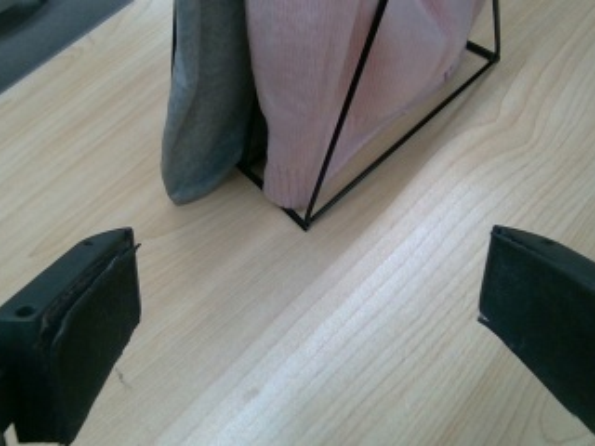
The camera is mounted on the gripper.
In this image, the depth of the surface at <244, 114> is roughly 24.5 cm.
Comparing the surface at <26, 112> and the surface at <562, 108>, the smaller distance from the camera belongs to the surface at <562, 108>.
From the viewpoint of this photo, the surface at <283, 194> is 24.5 cm away.
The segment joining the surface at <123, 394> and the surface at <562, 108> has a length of 32.5 cm.
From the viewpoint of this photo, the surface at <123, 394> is 22.2 cm away.
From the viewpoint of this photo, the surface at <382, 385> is 21.2 cm away.
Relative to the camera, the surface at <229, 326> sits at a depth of 23.4 cm.
